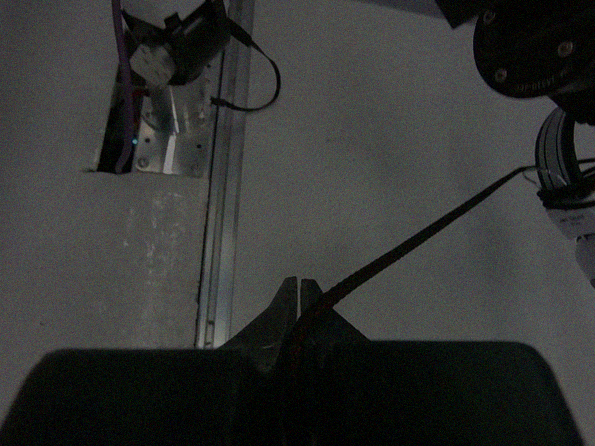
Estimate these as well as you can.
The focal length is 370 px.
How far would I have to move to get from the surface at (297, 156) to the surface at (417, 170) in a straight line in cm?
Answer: around 17.5 cm
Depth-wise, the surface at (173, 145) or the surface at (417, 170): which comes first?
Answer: the surface at (173, 145)
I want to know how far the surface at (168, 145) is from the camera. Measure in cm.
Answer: around 43.9 cm
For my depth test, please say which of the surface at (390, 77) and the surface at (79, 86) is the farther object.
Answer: the surface at (390, 77)
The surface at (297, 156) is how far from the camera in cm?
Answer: around 48.4 cm
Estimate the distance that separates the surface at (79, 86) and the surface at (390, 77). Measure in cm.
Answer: around 42.6 cm
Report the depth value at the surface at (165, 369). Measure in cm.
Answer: around 3.3 cm
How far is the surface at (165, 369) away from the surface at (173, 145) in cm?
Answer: around 44.6 cm
